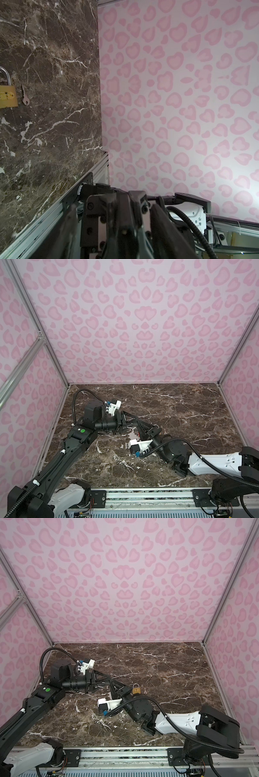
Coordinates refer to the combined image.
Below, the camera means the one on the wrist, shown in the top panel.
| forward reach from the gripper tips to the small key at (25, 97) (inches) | 10.5 |
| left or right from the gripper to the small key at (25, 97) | left |
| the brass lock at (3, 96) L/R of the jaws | left |
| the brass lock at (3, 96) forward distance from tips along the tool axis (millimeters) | 208 |
